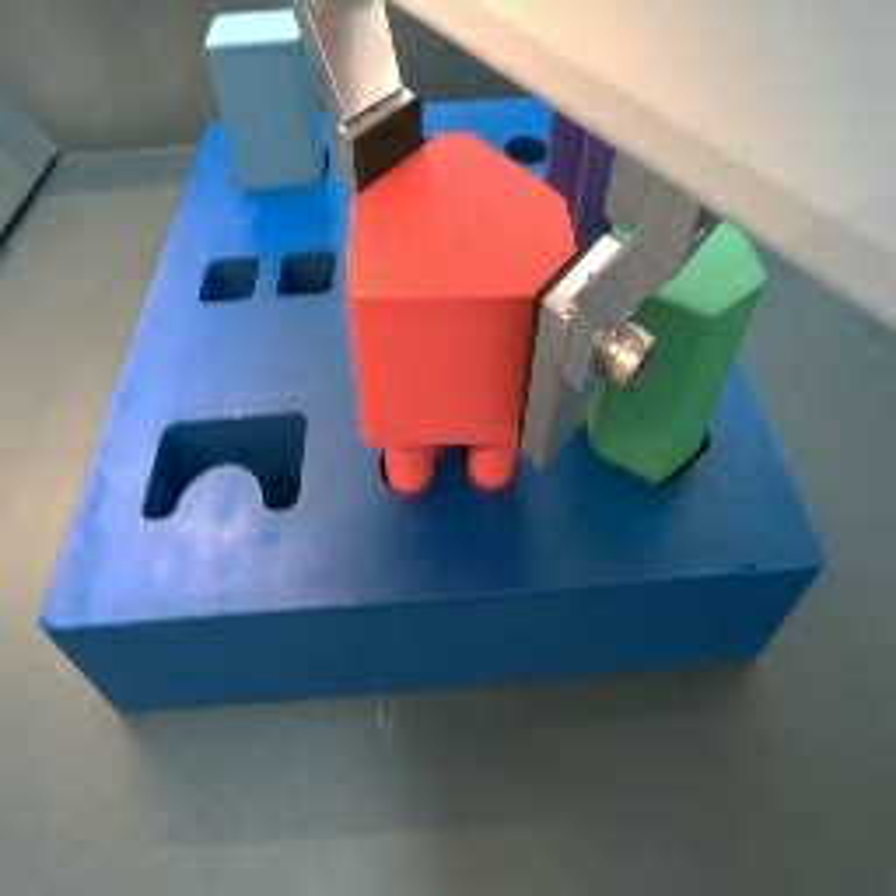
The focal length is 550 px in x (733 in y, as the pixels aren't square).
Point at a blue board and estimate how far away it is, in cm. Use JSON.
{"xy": [418, 596], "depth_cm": 15.6}
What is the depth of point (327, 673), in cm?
17.9
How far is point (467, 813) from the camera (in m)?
0.173
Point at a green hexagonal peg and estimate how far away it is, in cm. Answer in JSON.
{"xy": [666, 351], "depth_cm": 14.8}
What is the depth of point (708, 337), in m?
0.142
